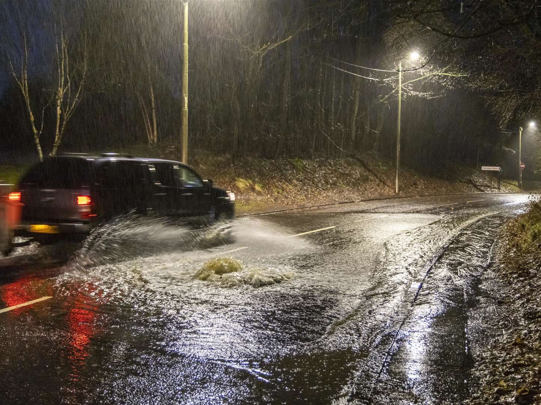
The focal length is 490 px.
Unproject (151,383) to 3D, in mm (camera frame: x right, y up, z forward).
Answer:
(-982, -1506, 4106)

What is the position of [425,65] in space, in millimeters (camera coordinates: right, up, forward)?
(2668, 2369, 8528)

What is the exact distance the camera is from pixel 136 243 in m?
10.5

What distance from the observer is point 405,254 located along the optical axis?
34.1 ft

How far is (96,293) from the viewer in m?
7.08

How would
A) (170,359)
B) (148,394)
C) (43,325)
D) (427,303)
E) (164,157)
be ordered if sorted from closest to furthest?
(148,394)
(170,359)
(43,325)
(427,303)
(164,157)

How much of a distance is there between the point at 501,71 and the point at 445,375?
9993mm

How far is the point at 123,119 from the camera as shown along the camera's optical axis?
36453 millimetres

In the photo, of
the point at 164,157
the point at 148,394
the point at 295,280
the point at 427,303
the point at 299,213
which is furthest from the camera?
the point at 164,157

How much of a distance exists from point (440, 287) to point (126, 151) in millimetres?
23572

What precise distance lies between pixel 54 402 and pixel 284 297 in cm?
365

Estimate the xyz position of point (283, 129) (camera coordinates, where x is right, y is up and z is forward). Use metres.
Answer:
(0.86, 4.70, 31.82)

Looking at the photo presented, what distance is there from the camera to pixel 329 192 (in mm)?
29017

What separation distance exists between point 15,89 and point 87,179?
2876 centimetres

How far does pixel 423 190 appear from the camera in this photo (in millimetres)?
37826

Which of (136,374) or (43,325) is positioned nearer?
(136,374)

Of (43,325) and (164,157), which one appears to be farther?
(164,157)

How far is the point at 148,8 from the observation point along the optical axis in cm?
2517

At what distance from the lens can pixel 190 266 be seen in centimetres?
876

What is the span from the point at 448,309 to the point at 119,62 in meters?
24.9

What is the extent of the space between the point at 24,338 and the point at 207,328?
6.24ft

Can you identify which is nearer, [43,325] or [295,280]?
[43,325]

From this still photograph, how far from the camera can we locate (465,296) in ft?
23.1
